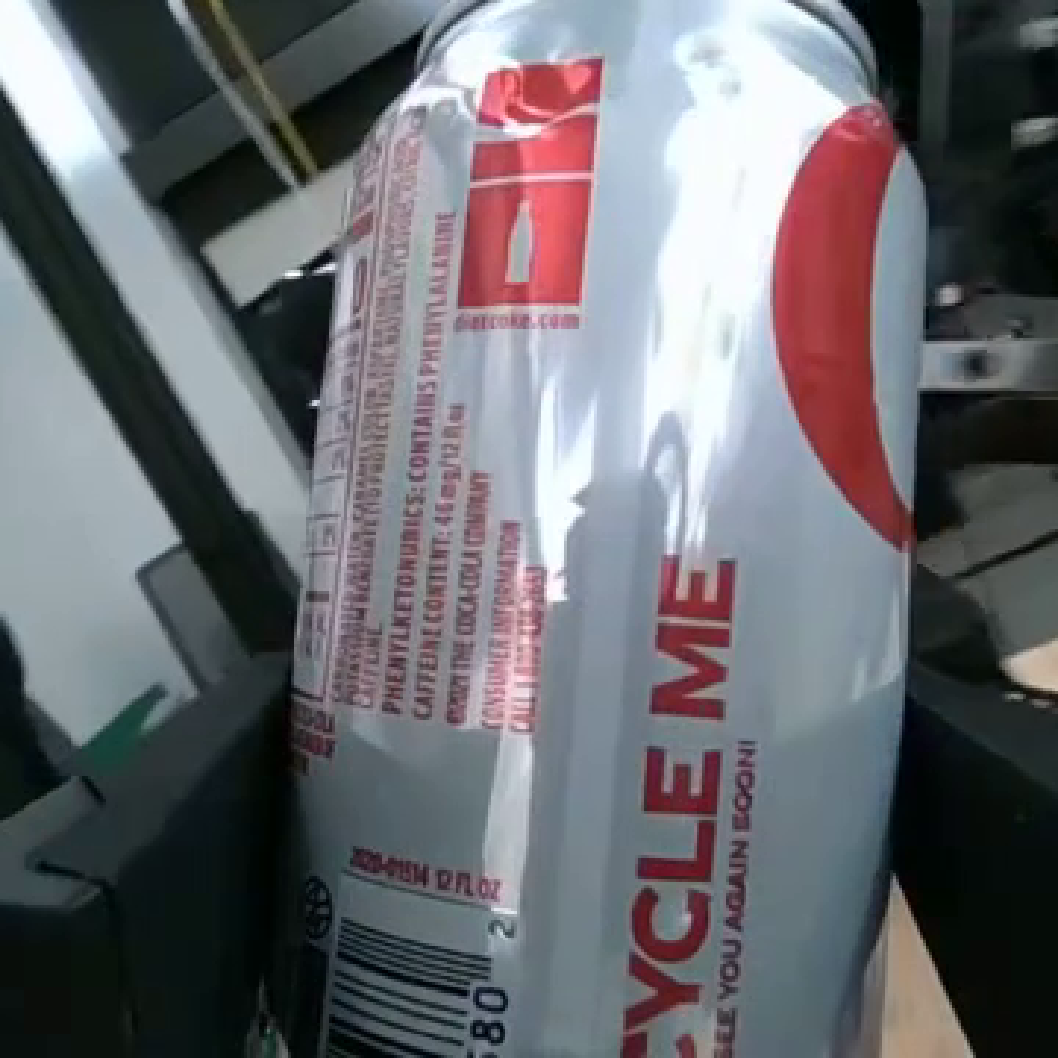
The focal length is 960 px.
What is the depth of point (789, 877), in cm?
7.7
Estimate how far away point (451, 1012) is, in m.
0.07
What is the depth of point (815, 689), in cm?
7.8
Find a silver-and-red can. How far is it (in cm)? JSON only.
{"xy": [627, 530], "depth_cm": 7.6}
